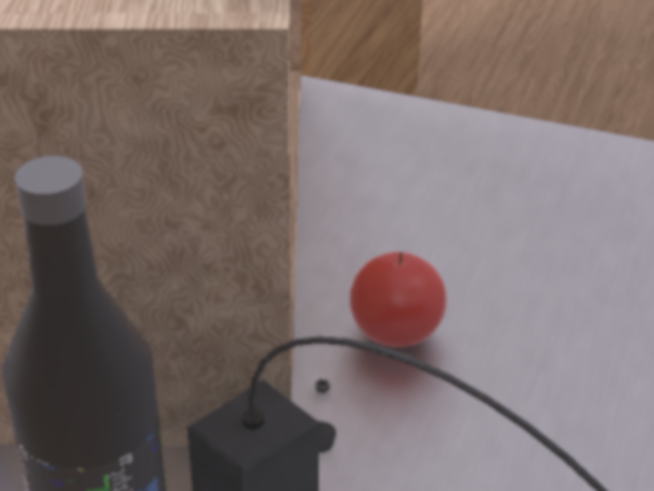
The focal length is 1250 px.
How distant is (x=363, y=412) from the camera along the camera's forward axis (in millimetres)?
861

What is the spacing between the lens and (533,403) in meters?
0.870

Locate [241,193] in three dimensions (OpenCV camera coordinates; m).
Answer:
(-0.048, -0.029, 0.707)

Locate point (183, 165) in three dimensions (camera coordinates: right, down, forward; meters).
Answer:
(-0.080, -0.045, 0.696)

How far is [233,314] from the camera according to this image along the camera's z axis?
0.762m

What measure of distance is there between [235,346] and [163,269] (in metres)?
0.073

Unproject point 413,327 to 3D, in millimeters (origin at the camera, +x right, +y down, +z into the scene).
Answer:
(61, 57, 879)

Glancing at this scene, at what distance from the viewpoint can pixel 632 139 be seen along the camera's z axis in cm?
114.1

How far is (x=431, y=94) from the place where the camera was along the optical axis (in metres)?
2.564

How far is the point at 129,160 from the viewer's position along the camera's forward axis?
27.30 inches

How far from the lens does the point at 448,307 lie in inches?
37.43

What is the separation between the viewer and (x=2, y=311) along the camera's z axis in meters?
0.760

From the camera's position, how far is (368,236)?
1021mm
